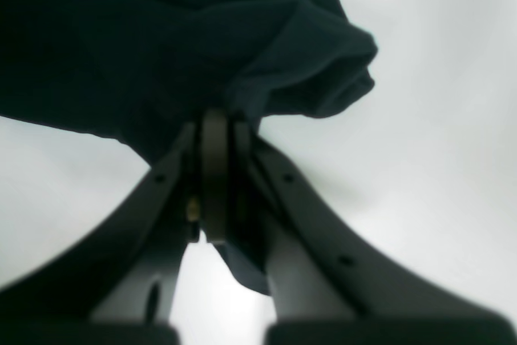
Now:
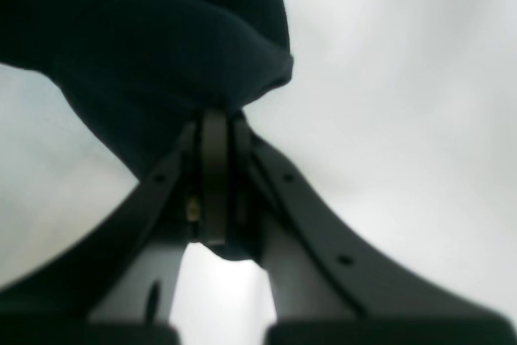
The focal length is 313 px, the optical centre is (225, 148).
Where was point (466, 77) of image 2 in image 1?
[412, 123]
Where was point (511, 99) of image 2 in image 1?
[459, 141]
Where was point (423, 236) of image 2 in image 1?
hidden
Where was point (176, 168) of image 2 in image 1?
on the gripper
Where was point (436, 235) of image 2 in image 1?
hidden
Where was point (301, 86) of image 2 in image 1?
hidden
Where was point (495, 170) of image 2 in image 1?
[452, 212]
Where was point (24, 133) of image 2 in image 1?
[8, 197]
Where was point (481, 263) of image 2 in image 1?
hidden
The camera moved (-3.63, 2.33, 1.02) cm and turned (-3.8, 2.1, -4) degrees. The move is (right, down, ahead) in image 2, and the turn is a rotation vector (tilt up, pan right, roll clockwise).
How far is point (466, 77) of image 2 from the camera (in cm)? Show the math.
In image 1: (412, 123)
Lens distortion: small
Without the rotation = (412, 123) rotated by (3.8, -2.1, 4) degrees = (400, 115)
Shift in x = 400 - 466 = -66 px
Pixels from centre = 400 - 225 = 175 px
Depth = (focal length * move right - pixels from centre * move ahead) / shift = (313 * (-3.63) - 175 * 1.02) / (-66) = (-1136.19 - 178.5) / (-66) = -1314.69 / (-66) = 19.9 cm
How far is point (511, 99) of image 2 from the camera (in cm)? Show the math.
In image 1: (459, 141)
Lens distortion: small
Without the rotation = (459, 141) rotated by (3.8, -2.1, 4) degrees = (443, 136)
Shift in x = 443 - 511 = -68 px
Pixels from centre = 443 - 225 = 218 px
Depth = (focal length * move right - pixels from centre * move ahead) / shift = (313 * (-3.63) - 218 * 1.02) / (-68) = (-1136.19 - 222.36) / (-68) = -1358.55 / (-68) = 20.0 cm
